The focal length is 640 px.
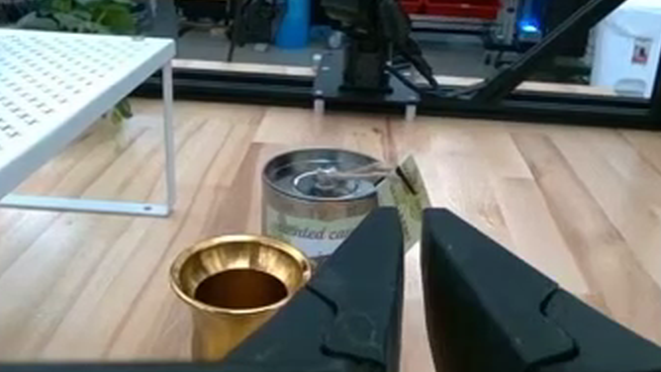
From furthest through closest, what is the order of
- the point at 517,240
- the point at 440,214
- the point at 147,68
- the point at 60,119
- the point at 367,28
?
the point at 367,28 → the point at 517,240 → the point at 147,68 → the point at 60,119 → the point at 440,214

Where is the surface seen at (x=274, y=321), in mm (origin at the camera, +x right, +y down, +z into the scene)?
(-6, 14, 70)

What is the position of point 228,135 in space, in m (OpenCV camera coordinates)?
(-0.106, -0.054, 0.671)

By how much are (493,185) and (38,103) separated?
400mm

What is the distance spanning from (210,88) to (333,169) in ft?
1.399

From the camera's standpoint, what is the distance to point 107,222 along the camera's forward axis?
1.630 ft

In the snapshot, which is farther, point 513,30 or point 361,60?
point 513,30

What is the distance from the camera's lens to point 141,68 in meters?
0.398

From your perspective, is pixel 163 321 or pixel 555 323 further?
pixel 163 321

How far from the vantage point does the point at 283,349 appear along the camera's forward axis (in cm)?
6.4

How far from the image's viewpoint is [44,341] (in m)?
0.369

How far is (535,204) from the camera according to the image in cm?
55.2

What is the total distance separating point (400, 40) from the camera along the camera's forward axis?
0.732 m

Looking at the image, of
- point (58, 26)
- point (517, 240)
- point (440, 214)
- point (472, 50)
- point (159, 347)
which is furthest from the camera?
point (472, 50)

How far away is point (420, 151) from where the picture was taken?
0.656m

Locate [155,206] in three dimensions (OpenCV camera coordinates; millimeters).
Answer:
(-139, 16, 520)

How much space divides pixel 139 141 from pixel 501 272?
0.601 m

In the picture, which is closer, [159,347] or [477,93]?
[159,347]

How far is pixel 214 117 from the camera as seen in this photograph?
2.334 feet

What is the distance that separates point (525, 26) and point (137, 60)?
423.1 cm

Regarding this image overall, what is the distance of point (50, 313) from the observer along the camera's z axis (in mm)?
394

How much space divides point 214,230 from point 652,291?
315 millimetres

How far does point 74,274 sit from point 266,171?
0.159 meters
